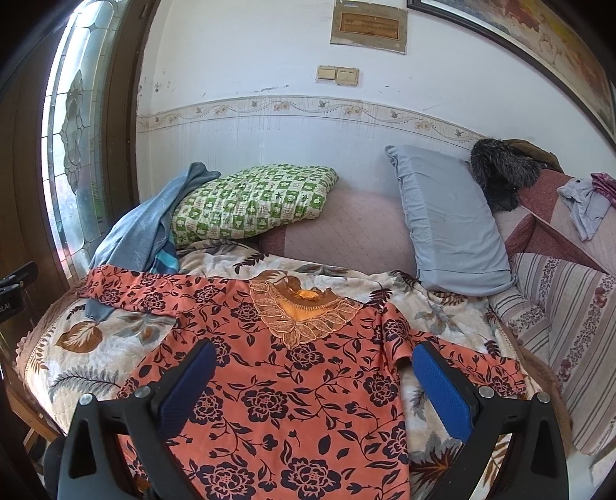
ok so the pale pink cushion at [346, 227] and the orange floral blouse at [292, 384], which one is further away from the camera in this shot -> the pale pink cushion
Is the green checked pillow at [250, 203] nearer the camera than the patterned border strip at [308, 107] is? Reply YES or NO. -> YES
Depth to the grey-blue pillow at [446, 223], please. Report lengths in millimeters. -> approximately 628 mm
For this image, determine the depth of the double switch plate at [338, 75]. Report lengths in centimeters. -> approximately 72.6 cm
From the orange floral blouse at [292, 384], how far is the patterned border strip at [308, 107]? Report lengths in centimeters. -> approximately 98.1 cm
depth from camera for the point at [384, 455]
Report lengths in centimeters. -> approximately 26.1 cm
